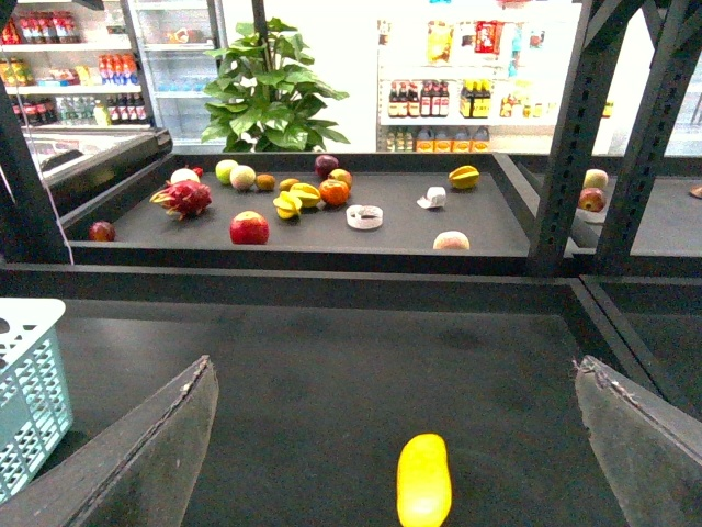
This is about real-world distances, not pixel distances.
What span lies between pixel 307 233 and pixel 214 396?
1046mm

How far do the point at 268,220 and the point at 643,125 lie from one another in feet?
2.868

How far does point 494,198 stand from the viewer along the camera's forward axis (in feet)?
4.406

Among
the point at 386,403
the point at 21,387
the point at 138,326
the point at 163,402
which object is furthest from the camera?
the point at 138,326

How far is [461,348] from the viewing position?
0.751 metres

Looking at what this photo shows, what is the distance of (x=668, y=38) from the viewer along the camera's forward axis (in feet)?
2.143

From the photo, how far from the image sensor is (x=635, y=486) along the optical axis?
81mm

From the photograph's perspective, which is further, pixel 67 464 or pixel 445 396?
pixel 445 396

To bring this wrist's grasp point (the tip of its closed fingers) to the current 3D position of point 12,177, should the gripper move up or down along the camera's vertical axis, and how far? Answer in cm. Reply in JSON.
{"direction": "up", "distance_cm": 19.6}

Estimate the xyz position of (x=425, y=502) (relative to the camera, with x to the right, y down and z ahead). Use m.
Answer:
(0.079, 0.252, 0.467)

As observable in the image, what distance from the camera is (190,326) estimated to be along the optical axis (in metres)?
0.815

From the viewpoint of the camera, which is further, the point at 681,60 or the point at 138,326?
the point at 138,326

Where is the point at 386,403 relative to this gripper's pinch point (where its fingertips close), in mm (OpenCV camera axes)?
(45, 179, 551)

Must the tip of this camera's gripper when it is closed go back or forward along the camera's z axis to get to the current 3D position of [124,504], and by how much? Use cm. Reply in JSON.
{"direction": "back", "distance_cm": 3.4}

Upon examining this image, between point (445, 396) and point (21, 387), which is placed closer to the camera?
point (21, 387)

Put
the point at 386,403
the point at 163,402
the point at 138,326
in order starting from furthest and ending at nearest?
1. the point at 138,326
2. the point at 386,403
3. the point at 163,402

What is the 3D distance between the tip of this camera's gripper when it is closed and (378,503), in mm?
493

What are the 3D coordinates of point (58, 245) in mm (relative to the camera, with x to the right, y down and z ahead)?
(-620, -49, 917)

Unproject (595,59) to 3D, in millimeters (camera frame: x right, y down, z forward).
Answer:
(369, -316, 654)

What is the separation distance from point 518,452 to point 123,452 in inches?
23.98

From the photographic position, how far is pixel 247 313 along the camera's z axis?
845 millimetres

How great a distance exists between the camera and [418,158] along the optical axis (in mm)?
1539

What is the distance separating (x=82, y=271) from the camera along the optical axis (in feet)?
2.841

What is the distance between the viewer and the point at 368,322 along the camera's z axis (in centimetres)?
81.7

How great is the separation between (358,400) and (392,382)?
0.211ft

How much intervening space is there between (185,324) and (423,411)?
0.466 metres

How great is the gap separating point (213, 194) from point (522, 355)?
1.036m
